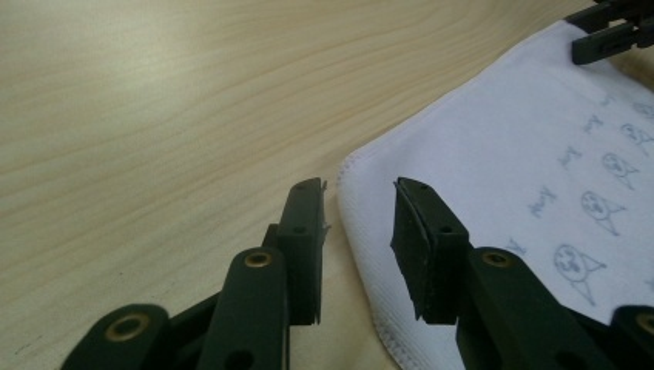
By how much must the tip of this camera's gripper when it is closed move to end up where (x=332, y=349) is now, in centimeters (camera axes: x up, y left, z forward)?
(-5.3, 0.8, 1.0)

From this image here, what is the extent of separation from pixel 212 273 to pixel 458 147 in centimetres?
15.0

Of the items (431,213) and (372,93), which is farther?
(372,93)

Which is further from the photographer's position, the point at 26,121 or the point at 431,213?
the point at 26,121

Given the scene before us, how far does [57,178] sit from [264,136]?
3.40 inches

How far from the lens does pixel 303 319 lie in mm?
78

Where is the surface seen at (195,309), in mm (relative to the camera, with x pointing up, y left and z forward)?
(-25, 27, 68)

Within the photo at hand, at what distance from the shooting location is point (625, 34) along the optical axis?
27.7 cm

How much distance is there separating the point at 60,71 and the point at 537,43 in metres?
0.351

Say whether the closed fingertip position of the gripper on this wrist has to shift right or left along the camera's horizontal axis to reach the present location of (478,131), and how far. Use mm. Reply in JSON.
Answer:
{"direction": "right", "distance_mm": 85}

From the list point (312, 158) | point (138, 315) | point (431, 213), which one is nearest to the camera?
point (138, 315)

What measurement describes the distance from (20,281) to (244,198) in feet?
0.260

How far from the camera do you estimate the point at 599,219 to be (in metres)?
0.196

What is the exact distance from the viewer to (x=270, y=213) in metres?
0.147

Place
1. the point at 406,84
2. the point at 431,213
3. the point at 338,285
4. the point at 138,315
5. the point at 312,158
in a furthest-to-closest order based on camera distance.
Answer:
the point at 406,84, the point at 312,158, the point at 338,285, the point at 431,213, the point at 138,315

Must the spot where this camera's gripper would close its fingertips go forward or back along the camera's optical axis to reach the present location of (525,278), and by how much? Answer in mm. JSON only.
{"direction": "back", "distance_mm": 50}

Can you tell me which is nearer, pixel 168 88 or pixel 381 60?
pixel 168 88

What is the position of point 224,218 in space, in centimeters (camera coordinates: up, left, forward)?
(-1.4, 4.3, 14.0)

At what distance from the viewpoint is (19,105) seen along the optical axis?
0.143 meters

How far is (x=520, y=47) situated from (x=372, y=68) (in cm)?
15.8

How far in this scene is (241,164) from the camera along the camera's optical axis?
0.157 metres

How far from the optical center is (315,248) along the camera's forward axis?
0.255ft

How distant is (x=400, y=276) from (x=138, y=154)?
12.1 cm

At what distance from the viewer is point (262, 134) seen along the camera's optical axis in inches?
6.65

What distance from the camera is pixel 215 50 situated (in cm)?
19.4

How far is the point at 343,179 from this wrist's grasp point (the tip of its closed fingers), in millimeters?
41

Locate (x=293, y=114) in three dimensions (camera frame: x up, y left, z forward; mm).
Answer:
(38, 18, 182)
